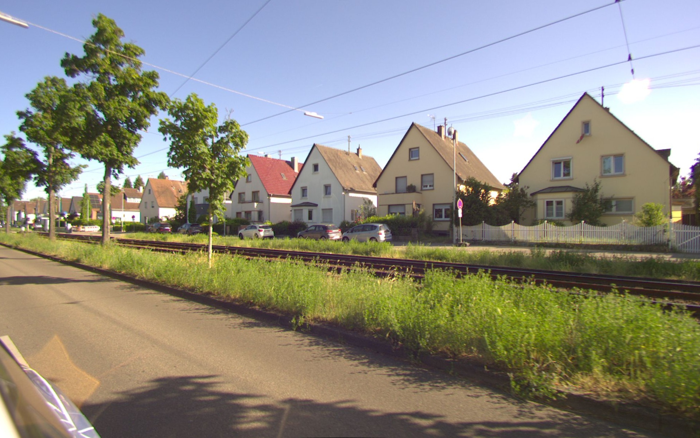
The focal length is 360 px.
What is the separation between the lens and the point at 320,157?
140ft

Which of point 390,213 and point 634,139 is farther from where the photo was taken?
point 390,213

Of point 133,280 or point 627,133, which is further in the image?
point 627,133

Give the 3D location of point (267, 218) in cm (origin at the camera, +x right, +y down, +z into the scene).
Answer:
(-1042, 6, 4928)

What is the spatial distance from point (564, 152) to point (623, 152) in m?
3.41

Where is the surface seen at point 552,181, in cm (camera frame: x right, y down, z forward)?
(1530, -260, 2670)

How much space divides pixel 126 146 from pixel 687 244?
85.0 feet

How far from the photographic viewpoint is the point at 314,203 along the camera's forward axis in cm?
4316

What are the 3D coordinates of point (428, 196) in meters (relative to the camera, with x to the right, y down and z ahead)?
(7.67, -1.83, 33.23)

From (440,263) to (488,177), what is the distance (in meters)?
29.2

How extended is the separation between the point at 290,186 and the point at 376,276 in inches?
1776

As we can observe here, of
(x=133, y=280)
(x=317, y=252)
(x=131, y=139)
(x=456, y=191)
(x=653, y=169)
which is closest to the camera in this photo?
(x=133, y=280)

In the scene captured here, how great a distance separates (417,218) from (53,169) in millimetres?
25958

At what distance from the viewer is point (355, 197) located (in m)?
42.0

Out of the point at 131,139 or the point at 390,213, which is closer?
the point at 131,139

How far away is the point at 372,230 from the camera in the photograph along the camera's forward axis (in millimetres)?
24987

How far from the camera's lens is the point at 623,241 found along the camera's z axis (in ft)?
62.5

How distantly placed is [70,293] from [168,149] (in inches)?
157

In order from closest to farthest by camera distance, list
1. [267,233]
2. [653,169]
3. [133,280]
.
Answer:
[133,280] → [653,169] → [267,233]

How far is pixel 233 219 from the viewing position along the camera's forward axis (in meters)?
54.7

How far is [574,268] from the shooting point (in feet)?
36.3

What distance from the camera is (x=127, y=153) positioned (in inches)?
596

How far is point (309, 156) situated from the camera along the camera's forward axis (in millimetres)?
43651
